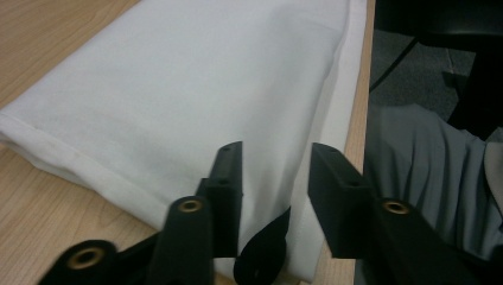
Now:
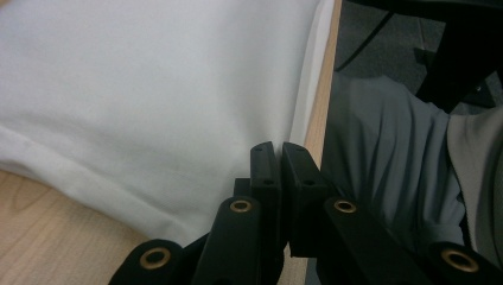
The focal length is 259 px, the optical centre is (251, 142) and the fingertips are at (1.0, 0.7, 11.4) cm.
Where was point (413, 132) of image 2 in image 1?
[448, 159]
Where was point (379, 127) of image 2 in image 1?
[411, 155]
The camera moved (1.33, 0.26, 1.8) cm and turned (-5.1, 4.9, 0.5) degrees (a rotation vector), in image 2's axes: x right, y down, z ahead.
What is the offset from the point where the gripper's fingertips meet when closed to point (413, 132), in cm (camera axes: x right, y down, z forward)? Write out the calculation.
Match in image 1: (448, 159)
Lens distortion: small
Corrected for the turn = (448, 159) rotated by (5.1, -4.9, -0.5) degrees = (415, 134)
Parallax in x = 415 - 413 = 2 px, too small to triangulate
Estimated depth ≈ 30.1 cm
Right of the camera ≈ 19.0 cm
Down from the camera ≈ -1.2 cm
Offset = (right, down, depth) - fingertips = (19.0, -1.2, 30.1) - (1.0, 0.7, 11.4) = (18.0, -1.9, 18.7) cm
If I closed now, would that point be between the fingertips? no
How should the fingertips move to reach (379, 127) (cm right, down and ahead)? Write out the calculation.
Match in image 1: (411, 155)
Lens distortion: small
Corrected for the turn = (411, 155) rotated by (5.1, -4.9, -0.5) degrees = (382, 131)
Parallax in y = 131 - 127 = 4 px, too small to triangulate
Estimated depth ≈ 29.9 cm
Right of the camera = (x - centre x) × depth / focal length = (379 - 251) × 29.9 / 259 = 14.8 cm
Down from the camera = (y - centre y) × depth / focal length = (127 - 142) × 29.9 / 259 = -1.7 cm
Offset = (right, down, depth) - fingertips = (14.8, -1.7, 29.9) - (1.0, 0.7, 11.4) = (13.8, -2.4, 18.5) cm
If I closed now, would that point be between the fingertips? no
